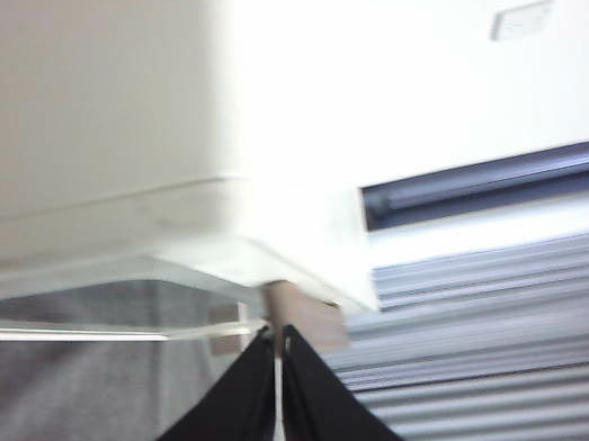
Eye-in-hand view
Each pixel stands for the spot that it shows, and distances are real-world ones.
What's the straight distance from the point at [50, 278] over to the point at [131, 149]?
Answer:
3.9 centimeters
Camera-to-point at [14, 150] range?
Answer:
12.1 centimeters
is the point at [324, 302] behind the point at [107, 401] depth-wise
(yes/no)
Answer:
No
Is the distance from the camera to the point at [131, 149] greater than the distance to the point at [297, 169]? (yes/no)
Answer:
No
